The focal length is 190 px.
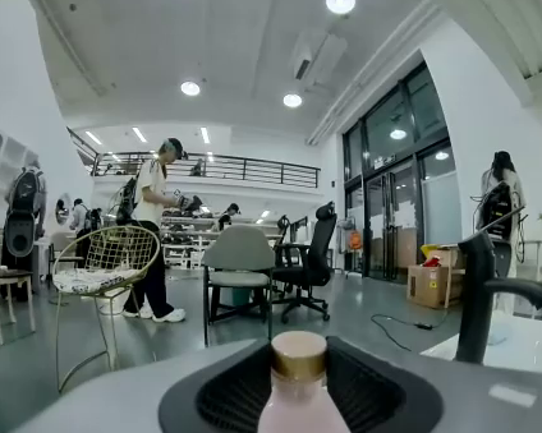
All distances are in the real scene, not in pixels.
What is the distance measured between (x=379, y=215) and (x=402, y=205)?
72.2 centimetres

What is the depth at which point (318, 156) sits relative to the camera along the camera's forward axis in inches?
261.53

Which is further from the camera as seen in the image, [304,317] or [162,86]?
[162,86]

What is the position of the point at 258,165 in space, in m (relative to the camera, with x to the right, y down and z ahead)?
(-0.401, -1.643, 6.245)

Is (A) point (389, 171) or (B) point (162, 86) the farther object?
(B) point (162, 86)

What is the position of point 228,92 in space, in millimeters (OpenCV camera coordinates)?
(-1341, -3720, 5456)

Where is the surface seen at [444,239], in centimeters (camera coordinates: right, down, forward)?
(282.8, 29.0, 241.4)

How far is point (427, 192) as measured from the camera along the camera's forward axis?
2.858 meters

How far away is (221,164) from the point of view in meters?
6.163

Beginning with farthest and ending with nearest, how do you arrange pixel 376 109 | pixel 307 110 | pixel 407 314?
pixel 307 110, pixel 376 109, pixel 407 314

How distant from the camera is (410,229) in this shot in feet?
10.224

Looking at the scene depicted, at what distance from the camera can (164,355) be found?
2.980 feet

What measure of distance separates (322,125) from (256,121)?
2.175 metres

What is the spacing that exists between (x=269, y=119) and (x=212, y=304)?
6.246 m

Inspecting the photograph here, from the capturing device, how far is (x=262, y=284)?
1.273 m

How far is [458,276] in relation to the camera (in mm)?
1624

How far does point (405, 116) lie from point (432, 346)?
4.401m

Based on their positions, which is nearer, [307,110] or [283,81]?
[283,81]

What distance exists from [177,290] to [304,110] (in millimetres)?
6063

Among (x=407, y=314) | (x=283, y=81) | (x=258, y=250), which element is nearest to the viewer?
(x=258, y=250)

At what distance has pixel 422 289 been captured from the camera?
1755 mm

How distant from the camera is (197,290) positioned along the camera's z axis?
266.5 cm

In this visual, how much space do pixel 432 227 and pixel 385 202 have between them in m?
1.276
